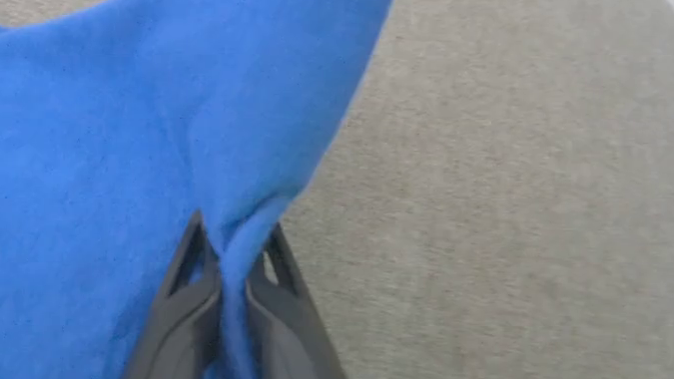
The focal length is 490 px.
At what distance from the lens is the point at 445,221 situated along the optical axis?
22.3 cm

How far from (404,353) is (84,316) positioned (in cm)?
11.9

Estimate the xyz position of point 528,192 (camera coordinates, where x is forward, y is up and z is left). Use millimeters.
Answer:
(247, -2, -86)

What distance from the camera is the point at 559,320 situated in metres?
0.231

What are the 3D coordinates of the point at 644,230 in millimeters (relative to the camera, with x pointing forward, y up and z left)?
(273, -21, -148)

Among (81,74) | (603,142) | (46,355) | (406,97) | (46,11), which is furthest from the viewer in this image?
(603,142)

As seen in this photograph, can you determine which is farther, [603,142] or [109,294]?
[603,142]

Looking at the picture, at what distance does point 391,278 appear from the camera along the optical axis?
203mm

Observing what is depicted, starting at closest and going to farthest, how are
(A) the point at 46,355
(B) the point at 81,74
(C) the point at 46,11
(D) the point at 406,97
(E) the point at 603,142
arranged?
(A) the point at 46,355 < (B) the point at 81,74 < (C) the point at 46,11 < (D) the point at 406,97 < (E) the point at 603,142

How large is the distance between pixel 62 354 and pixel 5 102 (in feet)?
0.280

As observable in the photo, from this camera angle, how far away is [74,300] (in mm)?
133

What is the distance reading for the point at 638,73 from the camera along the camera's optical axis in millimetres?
319

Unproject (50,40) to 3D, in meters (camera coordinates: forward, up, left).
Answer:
(0.148, 0.050, 0.094)

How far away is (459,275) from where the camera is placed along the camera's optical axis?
0.217 metres

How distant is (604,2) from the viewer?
13.22 inches

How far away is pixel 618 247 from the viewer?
0.260 meters

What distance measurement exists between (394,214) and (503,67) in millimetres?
112

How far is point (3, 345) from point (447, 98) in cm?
21.2

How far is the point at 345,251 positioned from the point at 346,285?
0.044ft

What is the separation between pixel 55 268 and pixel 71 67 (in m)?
0.066

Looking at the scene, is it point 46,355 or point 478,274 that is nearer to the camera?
point 46,355

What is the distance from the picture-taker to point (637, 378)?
240mm

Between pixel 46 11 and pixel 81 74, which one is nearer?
pixel 81 74
